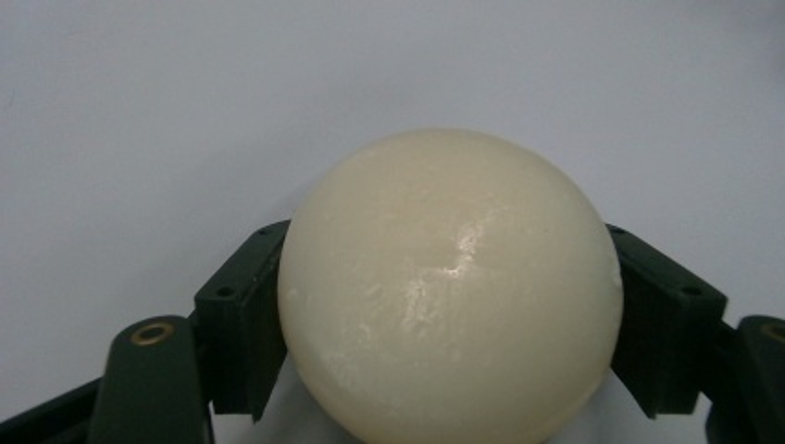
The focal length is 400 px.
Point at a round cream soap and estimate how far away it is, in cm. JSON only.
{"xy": [450, 282], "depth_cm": 6.5}
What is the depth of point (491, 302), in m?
0.064
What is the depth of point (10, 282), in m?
0.111
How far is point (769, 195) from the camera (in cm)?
11.8
